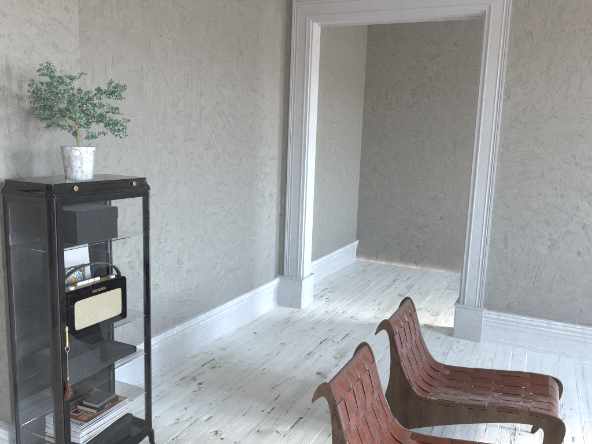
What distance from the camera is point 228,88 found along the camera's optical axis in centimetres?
412

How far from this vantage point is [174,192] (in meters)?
3.65

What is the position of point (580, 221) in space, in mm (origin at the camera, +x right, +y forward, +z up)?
(2084, 4072, 7)

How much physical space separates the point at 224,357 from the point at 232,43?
248 centimetres

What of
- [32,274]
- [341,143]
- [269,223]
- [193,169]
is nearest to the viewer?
[32,274]

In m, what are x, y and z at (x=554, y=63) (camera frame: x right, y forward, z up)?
(1.85, 4.01, 1.24)

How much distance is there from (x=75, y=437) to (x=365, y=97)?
5758 millimetres

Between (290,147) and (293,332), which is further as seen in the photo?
(290,147)

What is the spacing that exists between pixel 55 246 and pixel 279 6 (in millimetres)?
3460

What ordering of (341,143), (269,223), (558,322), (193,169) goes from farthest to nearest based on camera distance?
(341,143), (269,223), (558,322), (193,169)

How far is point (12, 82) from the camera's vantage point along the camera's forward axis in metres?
2.27

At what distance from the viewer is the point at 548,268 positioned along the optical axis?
421cm

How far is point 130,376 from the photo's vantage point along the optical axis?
2547mm

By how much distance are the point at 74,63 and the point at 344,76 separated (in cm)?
424

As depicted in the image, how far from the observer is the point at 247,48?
4310mm

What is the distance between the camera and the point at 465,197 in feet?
22.0

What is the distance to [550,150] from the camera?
4.09 metres

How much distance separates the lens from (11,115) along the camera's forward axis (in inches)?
89.8

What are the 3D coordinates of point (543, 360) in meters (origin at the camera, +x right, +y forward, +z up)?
(1.83, 4.14, -1.12)

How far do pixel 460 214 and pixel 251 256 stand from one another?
3.23 meters

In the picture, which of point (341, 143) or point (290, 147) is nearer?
point (290, 147)

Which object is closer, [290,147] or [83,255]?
[83,255]

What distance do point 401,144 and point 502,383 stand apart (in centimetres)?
445
